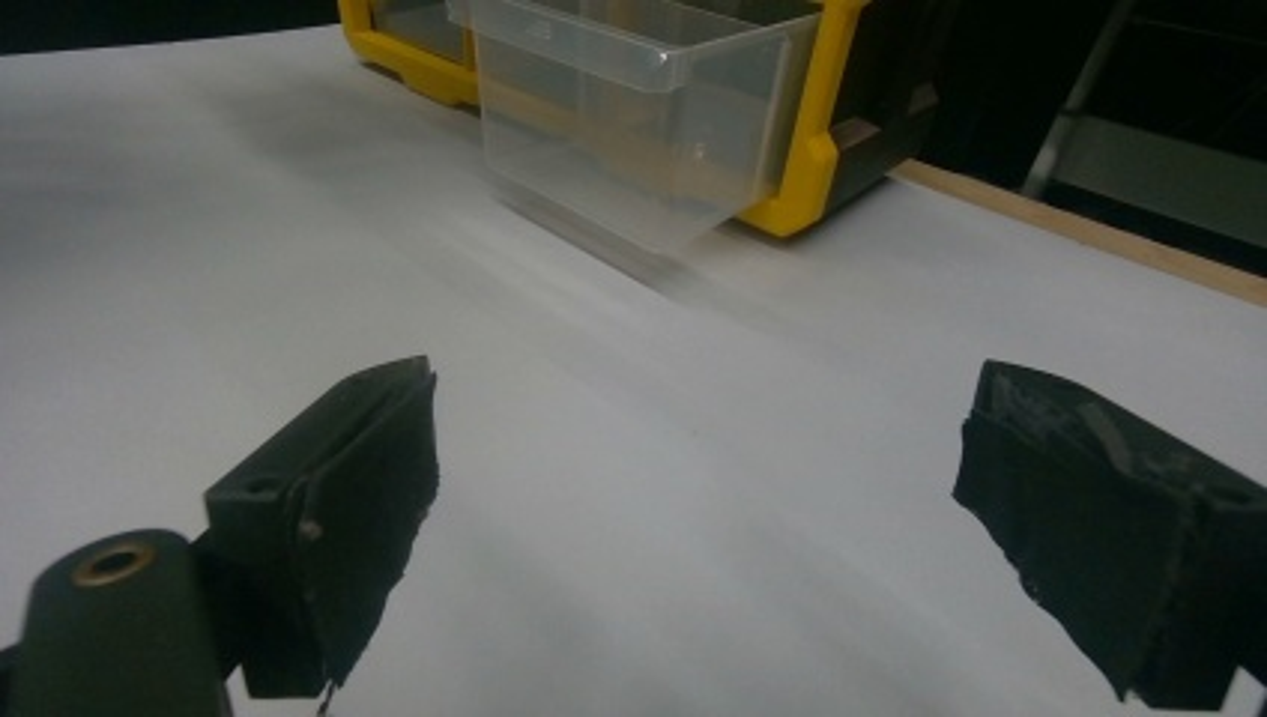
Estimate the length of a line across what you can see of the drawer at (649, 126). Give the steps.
Real size ≈ 13.9 cm
Edges: (482, 126), (790, 126)
Apparent size = 790 - 482 = 308 px
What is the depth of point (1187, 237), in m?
1.341
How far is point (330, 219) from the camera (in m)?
0.308
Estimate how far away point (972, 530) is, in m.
0.195
